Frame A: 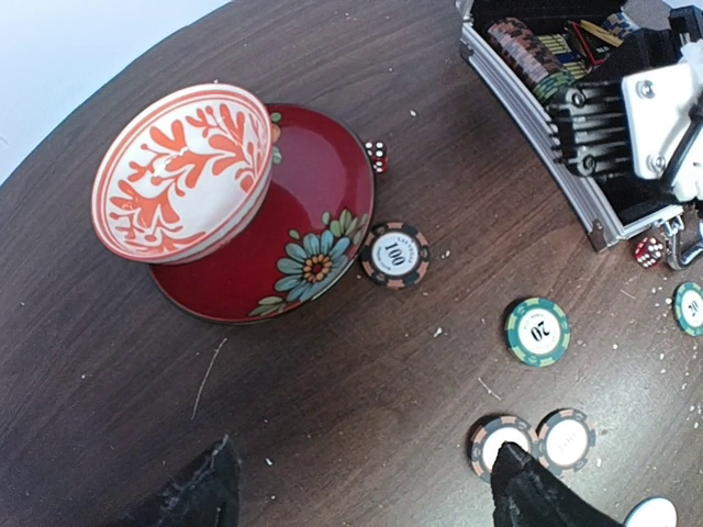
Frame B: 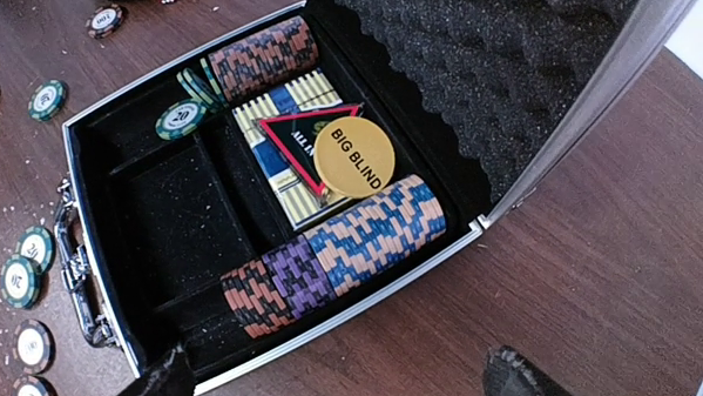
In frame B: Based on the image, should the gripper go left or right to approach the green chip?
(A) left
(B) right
(A)

